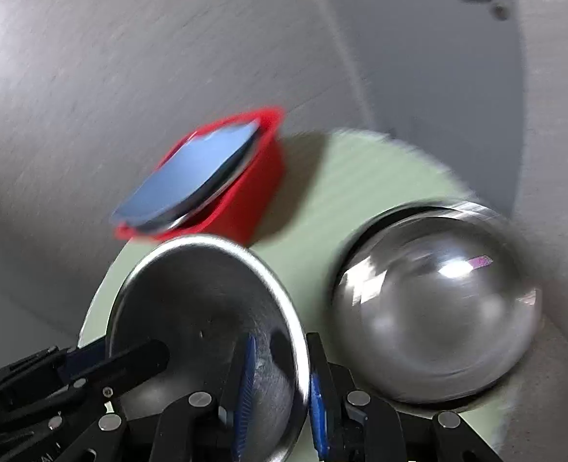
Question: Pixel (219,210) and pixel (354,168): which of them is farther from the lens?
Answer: Pixel (354,168)

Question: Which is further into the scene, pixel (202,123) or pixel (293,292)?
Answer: Pixel (202,123)

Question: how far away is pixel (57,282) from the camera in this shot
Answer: 1.222 meters

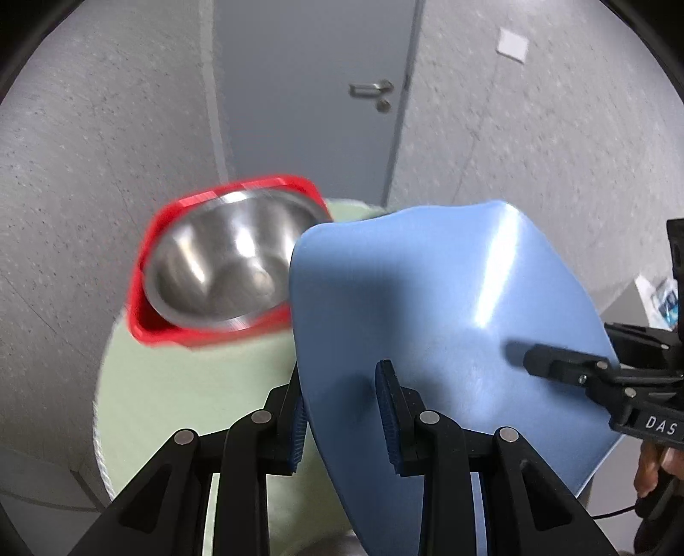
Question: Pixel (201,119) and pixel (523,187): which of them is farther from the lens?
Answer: Pixel (201,119)

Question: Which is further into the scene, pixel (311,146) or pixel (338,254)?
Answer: Pixel (311,146)

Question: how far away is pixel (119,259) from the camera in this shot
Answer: 0.625 meters

